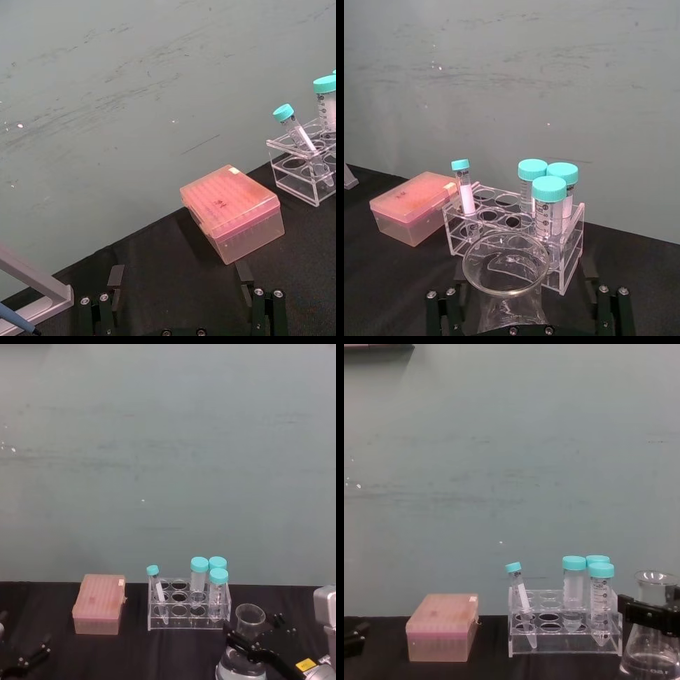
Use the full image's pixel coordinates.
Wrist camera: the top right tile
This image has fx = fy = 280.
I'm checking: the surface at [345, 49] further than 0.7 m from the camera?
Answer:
Yes
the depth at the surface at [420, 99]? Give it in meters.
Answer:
0.854 m
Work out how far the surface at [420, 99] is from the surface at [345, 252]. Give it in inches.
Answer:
22.9 in
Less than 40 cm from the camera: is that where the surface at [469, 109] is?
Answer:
No
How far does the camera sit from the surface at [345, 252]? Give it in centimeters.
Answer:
38.0 cm
